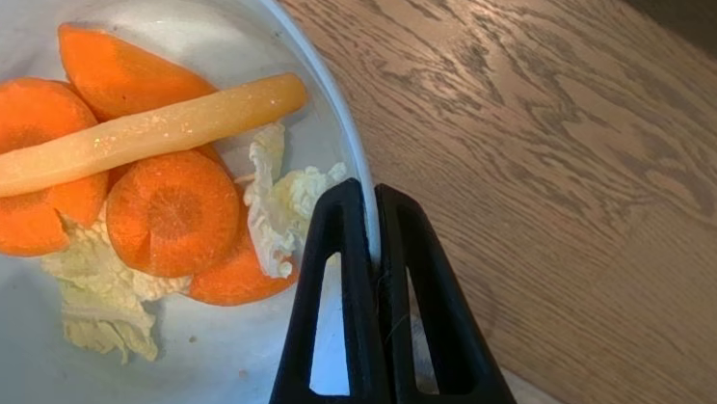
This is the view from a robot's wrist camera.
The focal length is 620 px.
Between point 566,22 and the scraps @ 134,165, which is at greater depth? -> point 566,22
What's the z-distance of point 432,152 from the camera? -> approximately 0.746 m
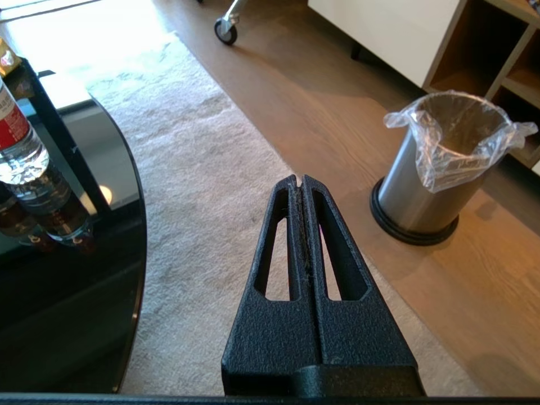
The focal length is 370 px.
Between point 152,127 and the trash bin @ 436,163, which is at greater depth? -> point 152,127
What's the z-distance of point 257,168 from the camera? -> approximately 1.061 m
